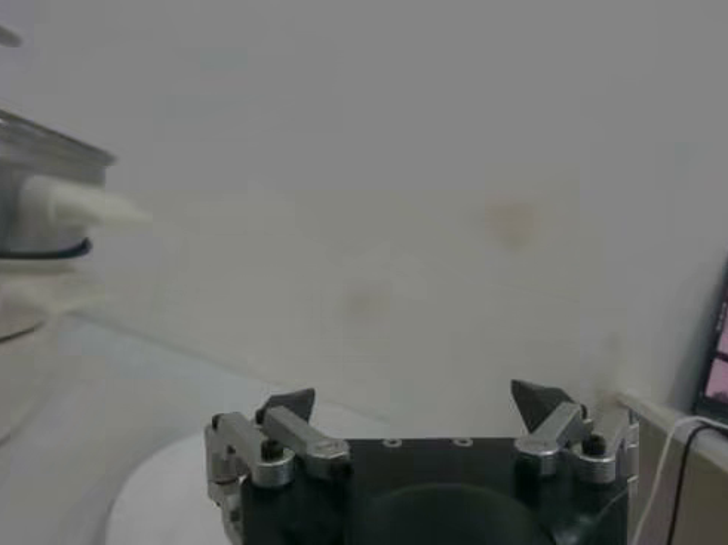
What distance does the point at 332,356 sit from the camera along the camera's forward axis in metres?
0.68

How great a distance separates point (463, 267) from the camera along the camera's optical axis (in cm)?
68.1

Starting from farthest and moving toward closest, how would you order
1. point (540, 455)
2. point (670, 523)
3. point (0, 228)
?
point (670, 523) > point (0, 228) > point (540, 455)

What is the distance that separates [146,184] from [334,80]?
0.920ft

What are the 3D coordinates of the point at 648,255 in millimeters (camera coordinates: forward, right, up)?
(689, 415, 25)

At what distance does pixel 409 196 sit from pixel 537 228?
0.19 m

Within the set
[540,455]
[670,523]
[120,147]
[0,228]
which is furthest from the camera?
[120,147]

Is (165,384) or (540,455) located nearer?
(540,455)

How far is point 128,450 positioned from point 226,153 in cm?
39.1

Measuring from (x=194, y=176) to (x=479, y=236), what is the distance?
38.9 centimetres

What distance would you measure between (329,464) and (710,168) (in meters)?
0.78

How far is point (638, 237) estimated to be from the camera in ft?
2.25

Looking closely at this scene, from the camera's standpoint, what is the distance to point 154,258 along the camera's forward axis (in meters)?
0.67

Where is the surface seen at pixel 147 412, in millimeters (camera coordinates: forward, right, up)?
(479, -206, -134)

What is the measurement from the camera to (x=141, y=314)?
2.192ft

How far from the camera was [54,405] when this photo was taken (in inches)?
17.26

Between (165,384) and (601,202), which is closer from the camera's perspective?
(165,384)

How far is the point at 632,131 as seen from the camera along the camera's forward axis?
0.68m

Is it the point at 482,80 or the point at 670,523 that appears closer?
the point at 670,523

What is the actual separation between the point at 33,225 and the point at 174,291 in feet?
1.24

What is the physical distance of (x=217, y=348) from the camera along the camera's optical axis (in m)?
0.68

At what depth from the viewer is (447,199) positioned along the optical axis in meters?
0.67

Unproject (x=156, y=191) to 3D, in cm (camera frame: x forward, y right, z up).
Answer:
(65.7, -26.9, 10.5)
